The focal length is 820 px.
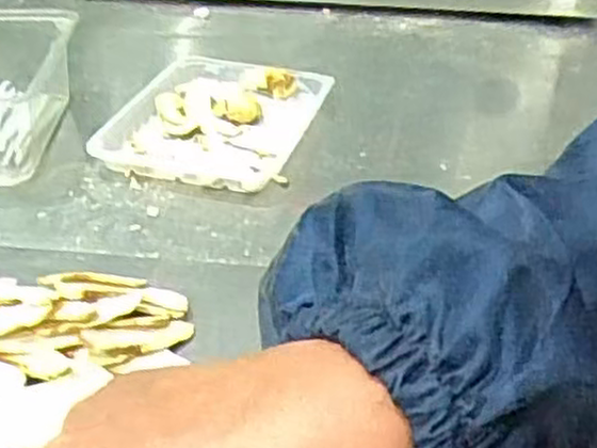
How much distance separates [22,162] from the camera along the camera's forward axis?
1.810 feet

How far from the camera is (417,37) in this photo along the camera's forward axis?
78.2cm

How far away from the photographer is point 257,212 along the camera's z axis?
520 millimetres

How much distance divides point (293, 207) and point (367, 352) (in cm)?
31.6

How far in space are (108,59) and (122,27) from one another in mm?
54

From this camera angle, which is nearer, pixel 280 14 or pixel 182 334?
pixel 182 334

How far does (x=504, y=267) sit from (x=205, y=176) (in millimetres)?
352

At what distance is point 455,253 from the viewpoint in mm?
218

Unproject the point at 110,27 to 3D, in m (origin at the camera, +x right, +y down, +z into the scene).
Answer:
(-0.188, -0.196, 0.814)

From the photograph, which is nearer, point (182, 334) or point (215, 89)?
point (182, 334)

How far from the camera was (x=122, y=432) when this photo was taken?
0.687 feet

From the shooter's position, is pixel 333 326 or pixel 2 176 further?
pixel 2 176

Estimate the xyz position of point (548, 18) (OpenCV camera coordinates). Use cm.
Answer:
(25.0, -20.5, 83.3)

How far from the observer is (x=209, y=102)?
24.99 inches

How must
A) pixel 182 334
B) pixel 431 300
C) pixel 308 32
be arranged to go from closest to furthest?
pixel 431 300 < pixel 182 334 < pixel 308 32

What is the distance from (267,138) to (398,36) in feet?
0.817

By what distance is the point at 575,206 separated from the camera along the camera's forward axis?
0.271 metres

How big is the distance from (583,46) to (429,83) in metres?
0.194

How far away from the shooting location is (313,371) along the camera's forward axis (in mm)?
212

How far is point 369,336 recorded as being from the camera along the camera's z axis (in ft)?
0.712

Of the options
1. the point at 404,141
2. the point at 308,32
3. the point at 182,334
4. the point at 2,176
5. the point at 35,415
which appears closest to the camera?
the point at 35,415

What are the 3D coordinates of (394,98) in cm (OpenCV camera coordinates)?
(7.8, -10.1, 66.9)

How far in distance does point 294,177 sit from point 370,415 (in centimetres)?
36.3
